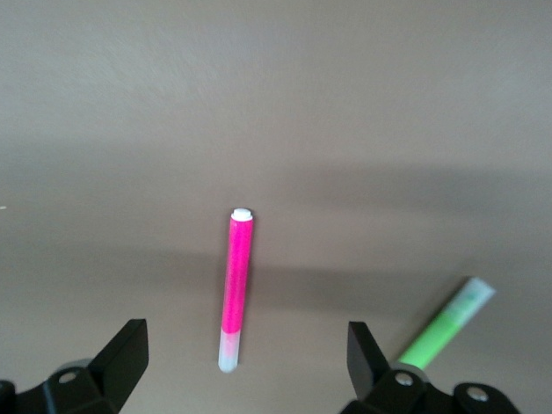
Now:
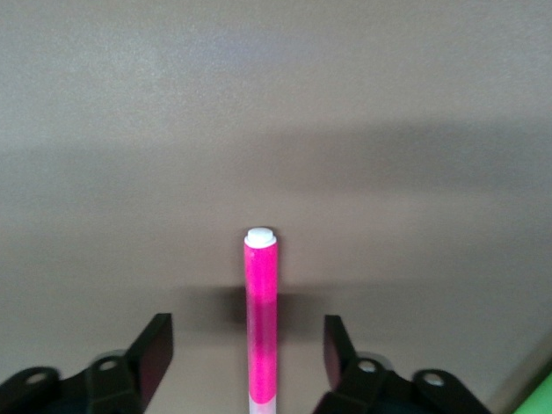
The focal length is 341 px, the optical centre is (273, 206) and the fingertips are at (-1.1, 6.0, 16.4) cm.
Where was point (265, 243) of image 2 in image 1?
[244, 218]
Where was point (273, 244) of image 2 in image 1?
[250, 220]
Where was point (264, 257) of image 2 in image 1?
[242, 229]
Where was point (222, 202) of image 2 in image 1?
[219, 188]
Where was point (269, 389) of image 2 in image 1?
[236, 325]
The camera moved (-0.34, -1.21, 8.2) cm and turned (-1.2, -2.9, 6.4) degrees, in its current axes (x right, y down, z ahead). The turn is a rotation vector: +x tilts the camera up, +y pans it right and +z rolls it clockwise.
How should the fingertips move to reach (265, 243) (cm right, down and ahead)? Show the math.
In image 1: (244, 218)
Lens distortion: small
With the camera's turn undone = (244, 218) rotated by (1.2, 2.9, -6.4) degrees = (262, 213)
Parallax in y = 213 - 243 = -30 px
Pixels from centre = 213 - 206 = 7 px
Depth = (focal length · move down - pixels from centre · move ahead) / parallax = (341 · (-1.21) - 7 · 8.2) / (-30) = (-412.61 - 57.4) / (-30) = -470.01 / (-30) = 15.7 cm
Right of the camera = (x - centre x) · depth / focal length = (265 - 273) · 15.7 / 341 = -0.4 cm
Down from the camera = (y - centre y) · depth / focal length = (243 - 206) · 15.7 / 341 = 1.7 cm
From the fingertips = (right, down, depth) - fingertips = (-0.4, 1.7, 15.7) - (-1.1, 6.0, 16.4) = (0.7, -4.3, -0.7) cm
Would the fingertips close on that exact spot? no
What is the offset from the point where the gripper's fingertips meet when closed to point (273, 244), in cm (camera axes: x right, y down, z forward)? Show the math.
In image 1: (250, 220)
Lens distortion: small
With the camera's turn undone = (250, 220) rotated by (1.2, 2.9, -6.4) degrees = (269, 214)
Parallax in y = 214 - 244 = -30 px
Pixels from centre = 214 - 206 = 8 px
Depth = (focal length · move down - pixels from centre · move ahead) / parallax = (341 · (-1.21) - 8 · 8.2) / (-30) = (-412.61 - 65.6) / (-30) = -478.21 / (-30) = 15.9 cm
Right of the camera = (x - centre x) · depth / focal length = (273 - 273) · 15.9 / 341 = 0.0 cm
Down from the camera = (y - centre y) · depth / focal length = (244 - 206) · 15.9 / 341 = 1.8 cm
From the fingertips = (right, down, depth) - fingertips = (0.0, 1.8, 15.9) - (-1.1, 6.0, 16.4) = (1.1, -4.2, -0.5) cm
Would the fingertips close on that exact spot? no
